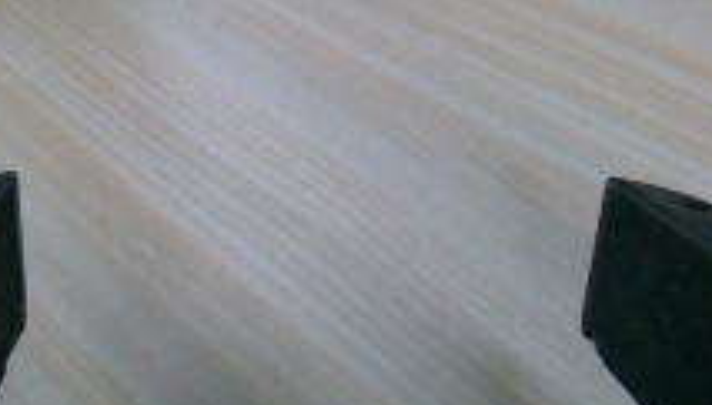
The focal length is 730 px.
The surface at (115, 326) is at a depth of 13 centimetres.
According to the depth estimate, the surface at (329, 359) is 13 centimetres from the camera.
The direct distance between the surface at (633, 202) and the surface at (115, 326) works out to 9 centimetres.
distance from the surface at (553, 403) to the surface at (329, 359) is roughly 4 centimetres
